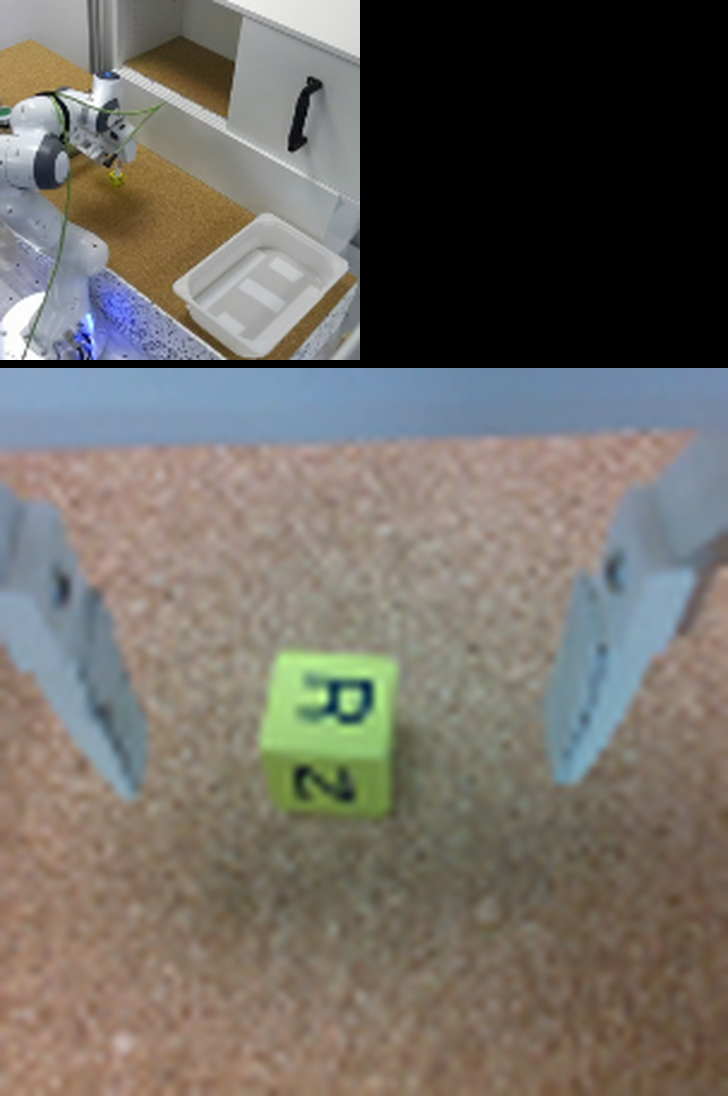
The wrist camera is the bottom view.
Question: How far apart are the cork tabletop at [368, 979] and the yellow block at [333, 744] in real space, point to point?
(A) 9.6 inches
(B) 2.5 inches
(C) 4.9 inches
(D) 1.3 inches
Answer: (B) 2.5 inches

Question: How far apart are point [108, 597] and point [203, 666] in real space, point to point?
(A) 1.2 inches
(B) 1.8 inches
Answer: (B) 1.8 inches

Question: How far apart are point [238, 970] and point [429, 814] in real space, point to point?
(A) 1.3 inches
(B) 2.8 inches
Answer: (B) 2.8 inches

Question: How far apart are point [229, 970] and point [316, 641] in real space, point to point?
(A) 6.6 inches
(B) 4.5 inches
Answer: (B) 4.5 inches

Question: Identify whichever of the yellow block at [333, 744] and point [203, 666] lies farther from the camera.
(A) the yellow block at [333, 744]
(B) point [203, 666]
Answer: (B) point [203, 666]

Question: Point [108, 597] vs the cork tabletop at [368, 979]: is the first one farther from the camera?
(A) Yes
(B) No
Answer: (A) Yes

